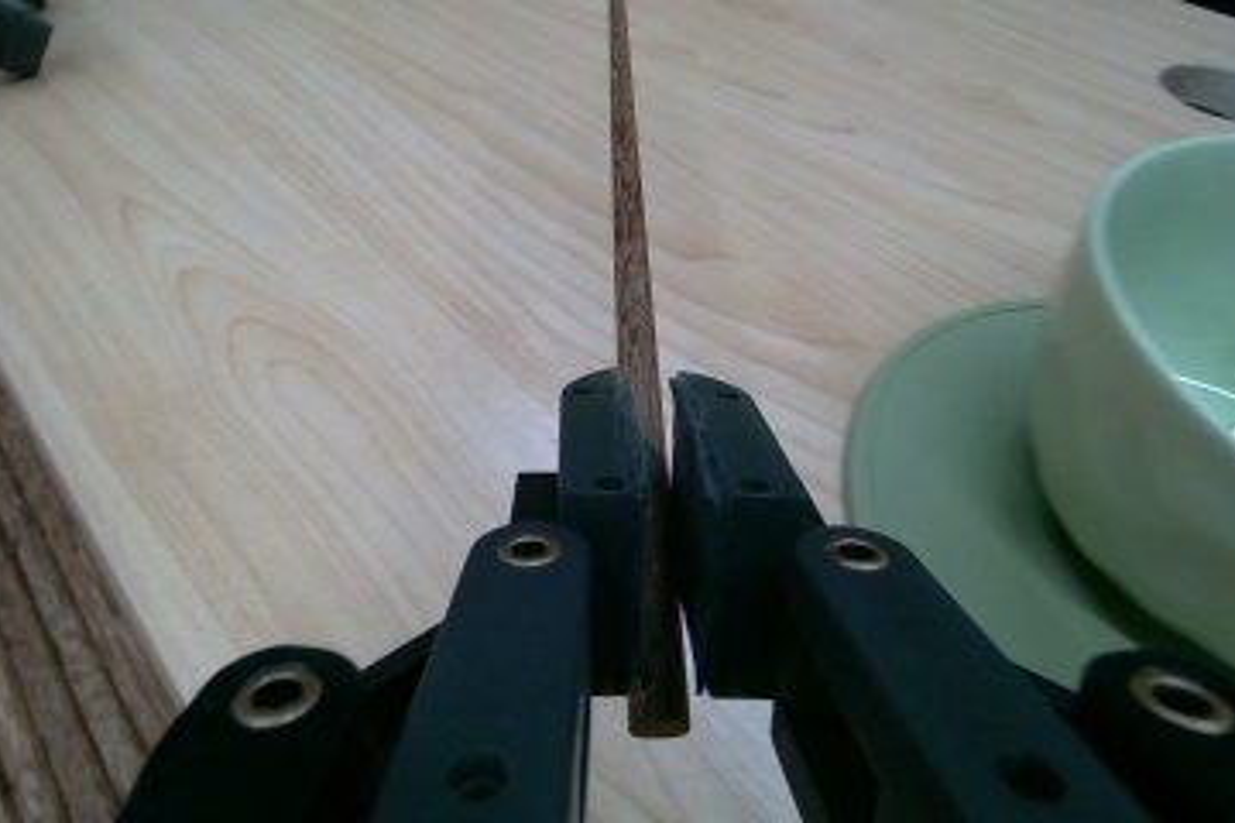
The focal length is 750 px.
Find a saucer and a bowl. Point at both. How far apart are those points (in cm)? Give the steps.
Saucer: pixel (941, 485), depth ~ 17.8 cm
Bowl: pixel (1144, 478), depth ~ 12.3 cm
Difference across the image ~ 1.0 cm
Depth difference = 17.8 - 12.3 = 5.5 cm
Total distance = sqrt(difference across the image**2 + depth difference**2) = sqrt(1.0**2 + 5.5**2) = 5.6 cm
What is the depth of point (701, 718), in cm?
14.7
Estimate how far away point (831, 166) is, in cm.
27.2
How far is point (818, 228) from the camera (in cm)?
24.8
